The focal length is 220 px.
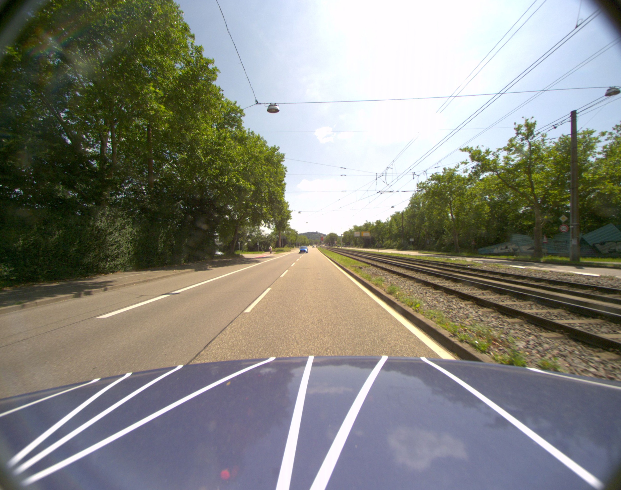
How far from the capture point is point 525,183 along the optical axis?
19061 mm

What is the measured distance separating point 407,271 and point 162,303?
40.3ft

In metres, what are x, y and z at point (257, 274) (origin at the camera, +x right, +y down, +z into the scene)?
(-3.35, 1.65, 13.50)

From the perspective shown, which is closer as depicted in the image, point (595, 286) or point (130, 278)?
point (595, 286)

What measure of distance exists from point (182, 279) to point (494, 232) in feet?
153

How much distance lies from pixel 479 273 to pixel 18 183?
21.0 m

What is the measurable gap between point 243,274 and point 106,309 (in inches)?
292

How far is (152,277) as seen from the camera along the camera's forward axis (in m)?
12.2

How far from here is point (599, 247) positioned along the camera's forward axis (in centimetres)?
2796

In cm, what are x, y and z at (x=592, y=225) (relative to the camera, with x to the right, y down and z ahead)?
(3959, -315, 3073)

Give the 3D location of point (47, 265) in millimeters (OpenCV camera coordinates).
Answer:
(-11656, 786, 9626)

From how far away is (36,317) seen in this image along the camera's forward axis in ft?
19.6

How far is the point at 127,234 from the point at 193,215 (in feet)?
24.3

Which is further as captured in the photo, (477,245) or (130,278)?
(477,245)

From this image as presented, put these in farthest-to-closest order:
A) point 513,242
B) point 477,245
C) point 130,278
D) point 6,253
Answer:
point 477,245
point 513,242
point 130,278
point 6,253

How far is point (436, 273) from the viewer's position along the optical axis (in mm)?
11381

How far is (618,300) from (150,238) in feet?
73.2

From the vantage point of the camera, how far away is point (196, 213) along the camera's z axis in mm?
21097

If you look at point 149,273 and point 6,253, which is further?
point 149,273

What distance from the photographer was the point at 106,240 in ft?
40.1

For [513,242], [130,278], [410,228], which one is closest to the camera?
[130,278]

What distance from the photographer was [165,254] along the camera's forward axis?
1712cm

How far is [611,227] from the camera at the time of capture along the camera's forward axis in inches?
1068
